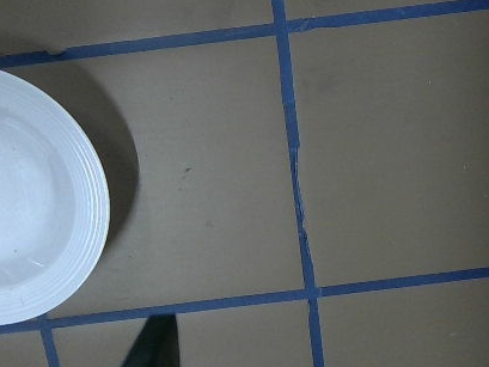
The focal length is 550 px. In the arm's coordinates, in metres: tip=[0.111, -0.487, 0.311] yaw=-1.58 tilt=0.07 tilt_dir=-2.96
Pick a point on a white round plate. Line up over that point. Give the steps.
White round plate: pixel (14, 194)
Where the gripper would land: (313, 131)
Offset right in the image ≈ -0.254 m
Offset up in the image ≈ -0.048 m
Image right, in the arm's axes = (cos(yaw), sin(yaw)) = (cos(-1.58), sin(-1.58)) = (-0.009, -1.000)
Image up, in the arm's axes = (-sin(yaw), cos(yaw)) = (1.000, -0.009)
Move = offset right × image right + offset up × image up = -0.254 × (-0.009, -1.000) + (-0.048) × (1.000, -0.009) = (-0.046, 0.254) m
Goal = tip + move = (0.111, -0.487) + (-0.046, 0.254) = (0.065, -0.233) m
Length of the move = √((-0.046)² + 0.254²) = 0.258 m
Lined up to begin with (within 0.02 m)? 0.258 ≥ 0.02, so no
